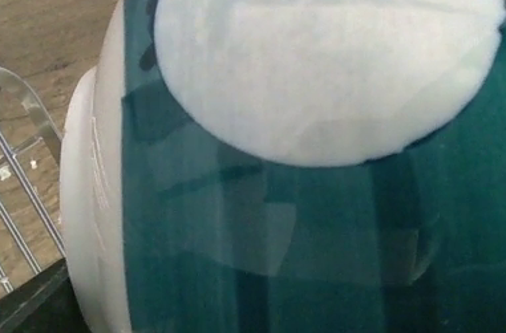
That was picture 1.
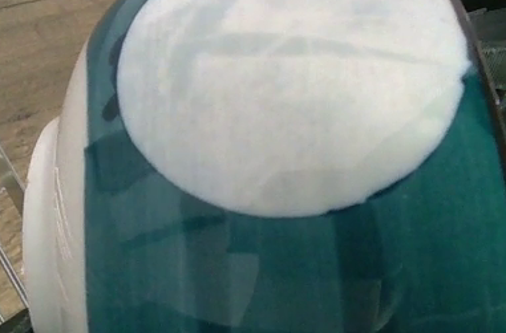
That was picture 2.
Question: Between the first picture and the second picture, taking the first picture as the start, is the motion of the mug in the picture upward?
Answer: No

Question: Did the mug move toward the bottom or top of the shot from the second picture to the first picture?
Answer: Top

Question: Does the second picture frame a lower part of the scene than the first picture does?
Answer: No

